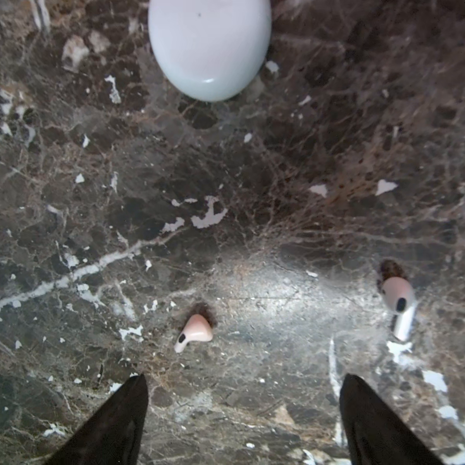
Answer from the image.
From the camera's perspective, is 'to the left of the pink bud near column 195, row 332' a wrong description of where the white bud near column 398, row 306 is?
Answer: Yes
If I drag the white bud near column 398, row 306 straight toward the pink bud near column 195, row 332, which way does it move in the image, left or right?
Answer: Left
